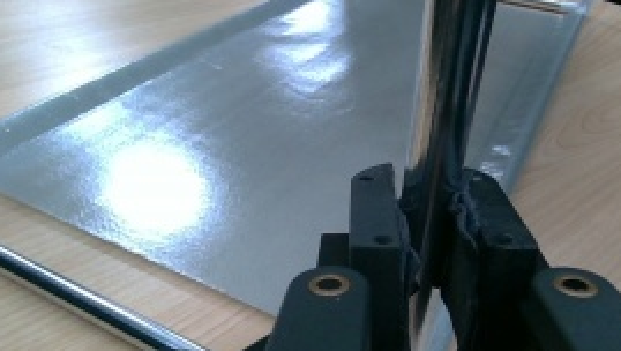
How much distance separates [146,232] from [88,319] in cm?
4.9

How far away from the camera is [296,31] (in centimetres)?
43.2

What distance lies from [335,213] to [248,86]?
0.481 ft

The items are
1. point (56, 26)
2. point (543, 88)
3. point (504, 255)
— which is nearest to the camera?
point (504, 255)

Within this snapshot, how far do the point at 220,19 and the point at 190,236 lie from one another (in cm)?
28.3

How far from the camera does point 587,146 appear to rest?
0.919ft

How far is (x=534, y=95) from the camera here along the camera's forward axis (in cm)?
33.3

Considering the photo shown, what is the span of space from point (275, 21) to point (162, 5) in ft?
0.371

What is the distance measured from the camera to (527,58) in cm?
38.5

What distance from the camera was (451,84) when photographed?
81 mm

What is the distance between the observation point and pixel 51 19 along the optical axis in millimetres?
461

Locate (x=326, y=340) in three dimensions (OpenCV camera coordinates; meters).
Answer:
(0.002, 0.021, 0.061)

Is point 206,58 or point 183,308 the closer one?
point 183,308

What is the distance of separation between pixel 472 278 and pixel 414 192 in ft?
0.067

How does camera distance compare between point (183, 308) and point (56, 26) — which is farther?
point (56, 26)

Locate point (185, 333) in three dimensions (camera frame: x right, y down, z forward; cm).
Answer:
(-4.5, 5.8, 18.6)

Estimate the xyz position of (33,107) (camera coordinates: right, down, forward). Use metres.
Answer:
(-0.165, -0.040, 0.325)

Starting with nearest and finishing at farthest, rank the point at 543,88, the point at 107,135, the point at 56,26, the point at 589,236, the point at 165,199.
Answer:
the point at 589,236
the point at 165,199
the point at 107,135
the point at 543,88
the point at 56,26

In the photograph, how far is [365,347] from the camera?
0.061m

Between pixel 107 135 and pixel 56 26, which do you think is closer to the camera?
pixel 107 135

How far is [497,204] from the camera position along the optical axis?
0.088 metres

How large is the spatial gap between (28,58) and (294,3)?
22.7cm

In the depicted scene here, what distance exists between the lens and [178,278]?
0.686 feet
